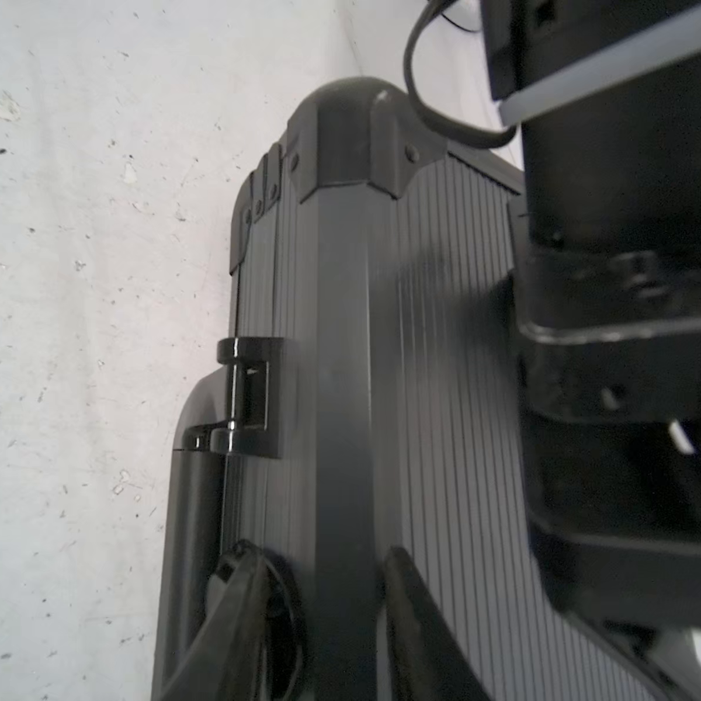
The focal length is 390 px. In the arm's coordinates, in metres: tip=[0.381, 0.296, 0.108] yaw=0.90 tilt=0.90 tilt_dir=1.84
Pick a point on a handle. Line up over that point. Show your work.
Handle: at (197, 516)
Where the gripper would land: (347, 577)
Offset right in the picture ≈ -0.016 m
Offset up in the picture ≈ 0.008 m
Picture right, in the arm's axes = (cos(yaw), sin(yaw)) = (cos(0.90), sin(0.90)) = (0.622, 0.783)
Picture up, in the arm's axes = (-sin(yaw), cos(yaw)) = (-0.783, 0.622)
Move = offset right × picture right + offset up × picture up = -0.016 × (0.622, 0.783) + 0.008 × (-0.783, 0.622) = (-0.016, -0.008) m
Target = tip + move = (0.381, 0.296) + (-0.016, -0.008) = (0.365, 0.288) m
Length of the move = √((-0.016)² + (-0.008)²) = 0.018 m
Lined up already (within 0.02 m)? 0.018 < 0.02, so yes
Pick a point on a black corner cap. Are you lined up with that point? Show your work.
Black corner cap: at (354, 140)
Where the gripper would land: (347, 577)
Offset right in the picture ≈ 0.001 m
Offset up in the picture ≈ 0.113 m
Picture right, in the arm's axes = (cos(yaw), sin(yaw)) = (cos(0.90), sin(0.90)) = (0.622, 0.783)
Picture up, in the arm's axes = (-sin(yaw), cos(yaw)) = (-0.783, 0.622)
Move = offset right × picture right + offset up × picture up = 0.001 × (0.622, 0.783) + 0.113 × (-0.783, 0.622) = (-0.088, 0.071) m
Target = tip + move = (0.381, 0.296) + (-0.088, 0.071) = (0.293, 0.367) m
Length of the move = √((-0.088)² + 0.071²) = 0.113 m
Lined up (within 0.02 m)? 0.113 ≥ 0.02, so no
